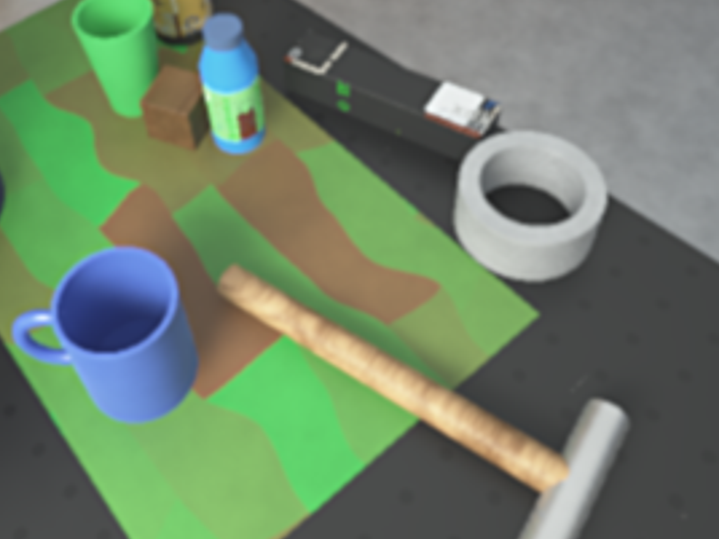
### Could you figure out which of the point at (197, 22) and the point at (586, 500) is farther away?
point at (197, 22)

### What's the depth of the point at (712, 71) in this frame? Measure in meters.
1.700

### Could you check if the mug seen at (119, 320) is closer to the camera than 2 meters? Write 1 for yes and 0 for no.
1

